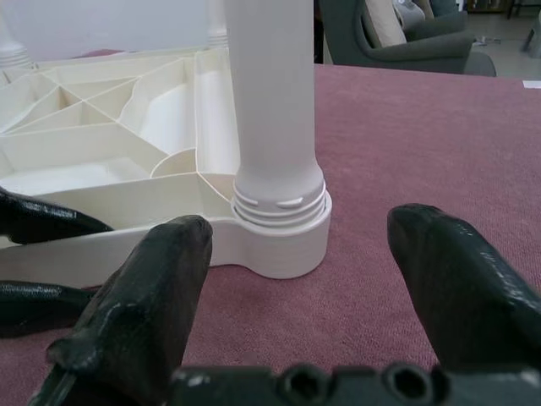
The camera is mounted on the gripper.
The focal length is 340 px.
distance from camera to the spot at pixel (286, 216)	16.3 cm.
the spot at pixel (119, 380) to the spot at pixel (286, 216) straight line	11.3 cm.
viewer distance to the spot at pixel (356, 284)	17.5 cm.
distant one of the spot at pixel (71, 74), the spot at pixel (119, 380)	The spot at pixel (71, 74).
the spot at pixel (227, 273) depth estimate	18.7 cm.
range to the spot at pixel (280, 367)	13.9 cm.
